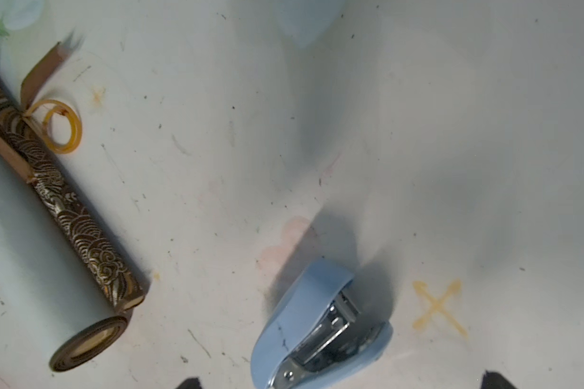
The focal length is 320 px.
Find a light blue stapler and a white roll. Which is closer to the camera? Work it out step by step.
Light blue stapler: pixel (306, 353), depth: about 13.2 cm
White roll: pixel (50, 289), depth: about 16.7 cm
Comparison: 13.2 < 16.7
Answer: light blue stapler
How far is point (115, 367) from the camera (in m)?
0.197
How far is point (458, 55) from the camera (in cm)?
12.3
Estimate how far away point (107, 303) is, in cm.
17.6
